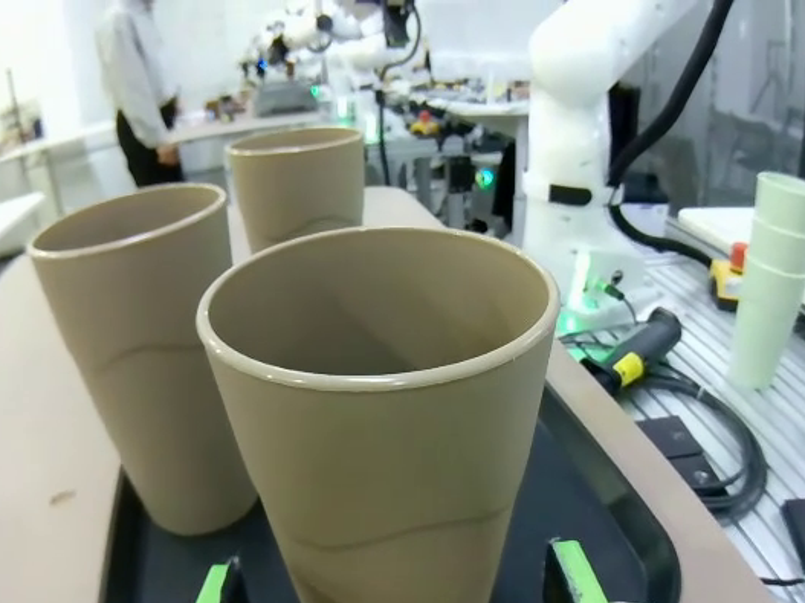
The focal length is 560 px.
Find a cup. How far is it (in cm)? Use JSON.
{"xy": [381, 354], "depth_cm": 18.3}
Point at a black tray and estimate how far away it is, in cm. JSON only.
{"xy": [581, 499], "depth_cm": 27.1}
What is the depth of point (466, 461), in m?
0.111
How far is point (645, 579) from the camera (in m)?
0.223
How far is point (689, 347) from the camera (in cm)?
64.7
